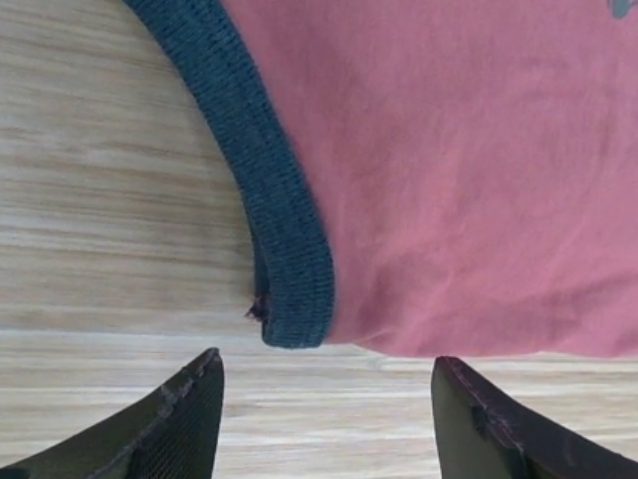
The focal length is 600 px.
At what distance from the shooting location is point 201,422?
0.401 ft

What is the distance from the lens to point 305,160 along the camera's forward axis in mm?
162

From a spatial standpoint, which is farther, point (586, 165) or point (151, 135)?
point (586, 165)

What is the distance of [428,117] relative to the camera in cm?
16.9

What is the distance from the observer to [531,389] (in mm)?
220

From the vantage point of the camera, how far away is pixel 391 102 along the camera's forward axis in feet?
0.54

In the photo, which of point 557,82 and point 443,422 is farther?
point 557,82

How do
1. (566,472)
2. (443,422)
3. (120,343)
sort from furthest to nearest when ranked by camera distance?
1. (120,343)
2. (443,422)
3. (566,472)

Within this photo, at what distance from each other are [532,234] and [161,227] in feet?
0.38

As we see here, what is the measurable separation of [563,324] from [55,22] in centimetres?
18.1

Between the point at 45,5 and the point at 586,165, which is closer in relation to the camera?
the point at 45,5

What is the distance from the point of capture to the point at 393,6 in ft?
0.51

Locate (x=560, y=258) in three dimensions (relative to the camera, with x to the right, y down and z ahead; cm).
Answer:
(8.2, 0.7, 20.0)

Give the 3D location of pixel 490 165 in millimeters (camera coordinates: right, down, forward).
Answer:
(51, -22, 180)

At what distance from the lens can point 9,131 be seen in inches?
5.49

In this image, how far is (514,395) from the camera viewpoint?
218 mm

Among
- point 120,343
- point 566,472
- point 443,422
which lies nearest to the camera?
point 566,472

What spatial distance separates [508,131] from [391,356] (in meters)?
0.08

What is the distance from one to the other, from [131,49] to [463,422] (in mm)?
108

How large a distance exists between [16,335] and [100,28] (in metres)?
0.08

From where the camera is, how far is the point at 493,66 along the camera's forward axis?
0.17 meters

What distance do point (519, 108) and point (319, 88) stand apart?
0.06 m

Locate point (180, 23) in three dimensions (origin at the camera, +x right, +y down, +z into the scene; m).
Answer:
(-0.031, -0.048, 0.141)
